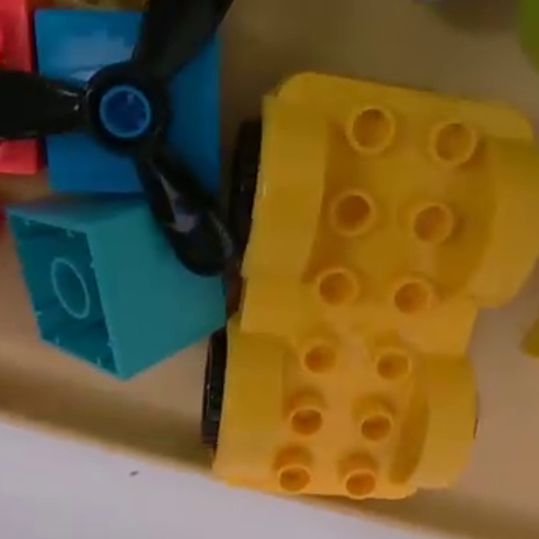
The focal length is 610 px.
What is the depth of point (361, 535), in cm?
18.6
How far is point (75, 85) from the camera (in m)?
0.106
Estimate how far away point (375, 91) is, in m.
0.116
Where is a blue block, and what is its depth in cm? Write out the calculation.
Pixel: (114, 300)
Opposite edges: (100, 197), (147, 367)
Size in the image = √((147 − 100)² + (367 − 197)²) = 176 px
Physical size ≈ 3.5 cm
Depth = focal length × physical size / size in the image = 610 × 3.5 / 176 = 12.1 cm
